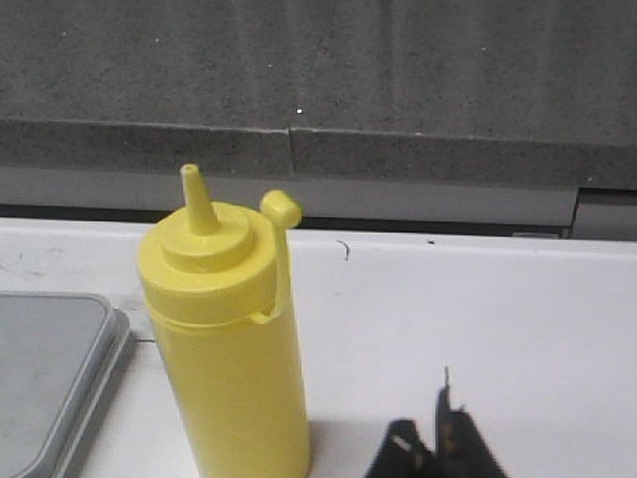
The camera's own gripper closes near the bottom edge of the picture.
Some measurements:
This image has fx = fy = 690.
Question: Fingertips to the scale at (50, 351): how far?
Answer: 37.2 cm

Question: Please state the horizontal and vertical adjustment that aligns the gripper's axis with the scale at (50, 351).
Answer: 22.4 cm left, 11.4 cm down

